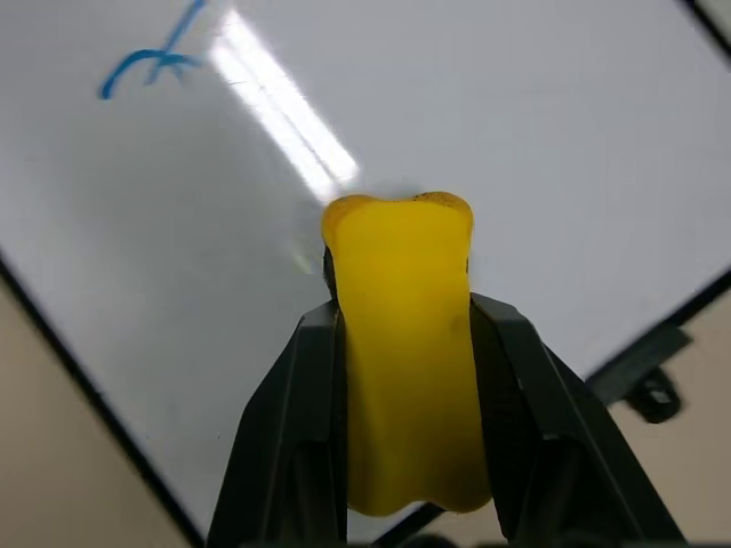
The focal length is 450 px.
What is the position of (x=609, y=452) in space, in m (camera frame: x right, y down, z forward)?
(0.034, 0.024, 0.061)

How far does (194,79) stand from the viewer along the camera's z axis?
123mm

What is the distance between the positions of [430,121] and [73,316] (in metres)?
0.110

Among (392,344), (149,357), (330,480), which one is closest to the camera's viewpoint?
(330,480)

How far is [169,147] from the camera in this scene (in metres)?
0.122

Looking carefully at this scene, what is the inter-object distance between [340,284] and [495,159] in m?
0.064

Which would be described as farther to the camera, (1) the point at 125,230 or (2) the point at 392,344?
(1) the point at 125,230

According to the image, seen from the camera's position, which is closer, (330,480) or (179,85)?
(330,480)

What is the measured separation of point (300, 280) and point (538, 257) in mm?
65

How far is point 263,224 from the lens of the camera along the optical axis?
0.403 ft

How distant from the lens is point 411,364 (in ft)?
0.282

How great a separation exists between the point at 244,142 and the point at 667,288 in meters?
0.120

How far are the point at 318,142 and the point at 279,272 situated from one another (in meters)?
0.037

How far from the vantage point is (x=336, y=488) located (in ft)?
0.218

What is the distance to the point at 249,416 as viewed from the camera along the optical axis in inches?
2.63

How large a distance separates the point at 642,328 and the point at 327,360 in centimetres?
9.1

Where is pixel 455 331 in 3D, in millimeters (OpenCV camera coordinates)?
(19, 12, 89)

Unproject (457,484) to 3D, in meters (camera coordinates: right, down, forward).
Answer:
(0.018, 0.039, 0.083)

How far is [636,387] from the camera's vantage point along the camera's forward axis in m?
0.122

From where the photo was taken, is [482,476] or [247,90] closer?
[482,476]

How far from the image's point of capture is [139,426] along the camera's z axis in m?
0.116

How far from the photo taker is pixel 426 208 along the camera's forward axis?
96 mm

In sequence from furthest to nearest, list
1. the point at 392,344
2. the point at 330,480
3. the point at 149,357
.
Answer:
the point at 149,357 > the point at 392,344 > the point at 330,480
